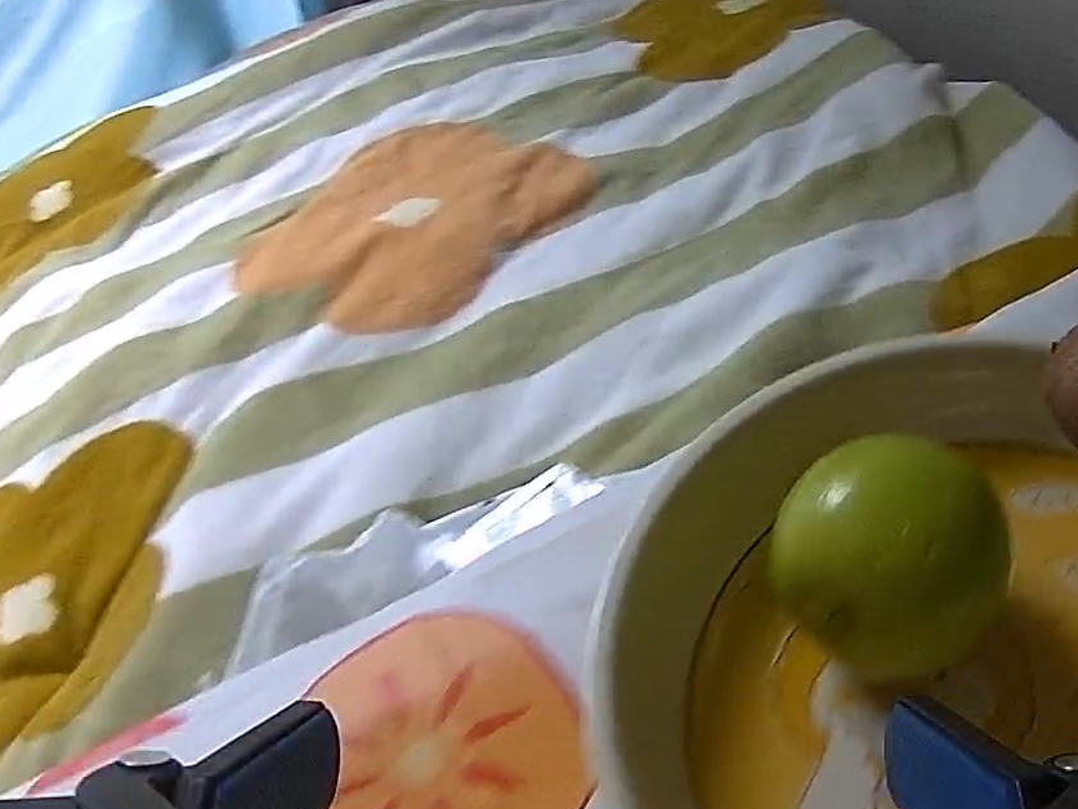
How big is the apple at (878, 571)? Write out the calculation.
Actual size ≈ 5.3 cm
Edge pixels: (817, 638), (976, 465)
Size in pixels = √((976 − 817)² + (638 − 465)²) = 235 px
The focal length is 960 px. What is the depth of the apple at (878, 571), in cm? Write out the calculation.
Distance from the camera = focal length × actual size ÷ size in pixels = 960 × 5.3 ÷ 235 = 21.7 cm
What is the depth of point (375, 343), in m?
0.636
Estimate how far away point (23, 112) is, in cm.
113.7
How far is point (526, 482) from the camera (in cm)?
53.9
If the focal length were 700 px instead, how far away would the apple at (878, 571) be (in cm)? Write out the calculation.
Distance from the camera = focal length × actual size ÷ size in pixels = 700 × 5.3 ÷ 235 = 15.8 cm
